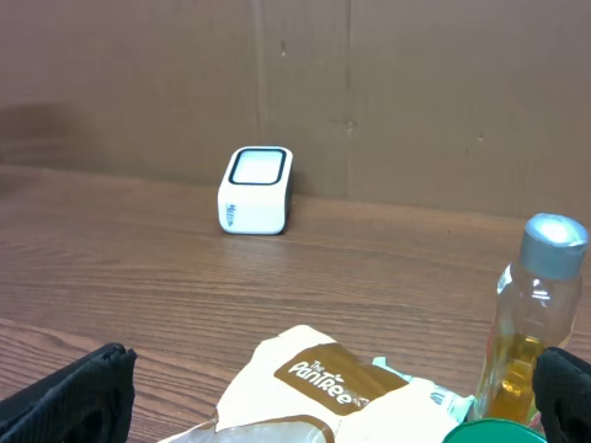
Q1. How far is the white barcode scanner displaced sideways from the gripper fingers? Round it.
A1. left: 0.12 m

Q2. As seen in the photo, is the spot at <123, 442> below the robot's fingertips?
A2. yes

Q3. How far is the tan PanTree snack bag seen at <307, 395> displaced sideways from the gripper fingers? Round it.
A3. left: 0.02 m

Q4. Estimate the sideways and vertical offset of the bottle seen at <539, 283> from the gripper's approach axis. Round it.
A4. right: 0.10 m, then down: 0.05 m

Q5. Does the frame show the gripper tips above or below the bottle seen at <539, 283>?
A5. below

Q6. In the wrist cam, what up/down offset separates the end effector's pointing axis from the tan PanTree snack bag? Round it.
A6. down: 0.13 m

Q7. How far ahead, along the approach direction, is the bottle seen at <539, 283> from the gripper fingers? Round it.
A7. approx. 0.11 m

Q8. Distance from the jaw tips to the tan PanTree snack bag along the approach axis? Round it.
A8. approx. 0.10 m

